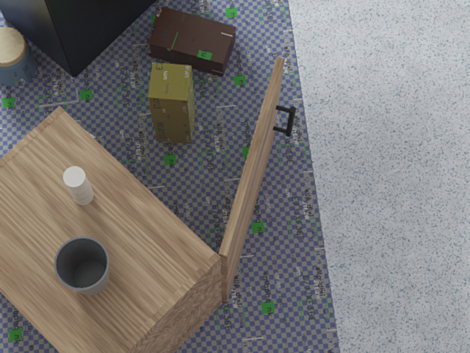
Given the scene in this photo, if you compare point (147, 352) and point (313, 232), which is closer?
point (147, 352)

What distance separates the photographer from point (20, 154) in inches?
54.51

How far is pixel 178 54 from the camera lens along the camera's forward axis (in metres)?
1.795

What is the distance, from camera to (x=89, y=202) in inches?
53.49

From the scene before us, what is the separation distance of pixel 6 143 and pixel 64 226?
49.6 cm

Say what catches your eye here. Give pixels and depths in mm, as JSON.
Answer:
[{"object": "cylinder", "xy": [78, 185], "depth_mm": 1277}, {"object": "box", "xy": [172, 102], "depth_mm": 1595}]

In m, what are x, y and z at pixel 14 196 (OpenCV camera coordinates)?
(-0.339, 0.031, 1.362)

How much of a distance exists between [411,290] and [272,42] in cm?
88.9

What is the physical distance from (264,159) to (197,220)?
0.188m

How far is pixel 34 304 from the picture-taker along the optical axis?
1.308 metres

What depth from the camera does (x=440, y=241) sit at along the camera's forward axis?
2439 mm

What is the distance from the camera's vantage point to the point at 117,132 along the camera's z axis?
178.9 centimetres

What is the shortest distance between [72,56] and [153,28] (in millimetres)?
173

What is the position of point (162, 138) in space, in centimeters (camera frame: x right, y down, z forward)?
(-14.4, -7.5, 176.7)

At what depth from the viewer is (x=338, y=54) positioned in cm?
262.2

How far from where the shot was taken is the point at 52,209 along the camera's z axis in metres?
1.356

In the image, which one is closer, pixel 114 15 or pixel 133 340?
pixel 133 340

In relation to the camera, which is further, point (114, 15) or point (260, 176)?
point (114, 15)
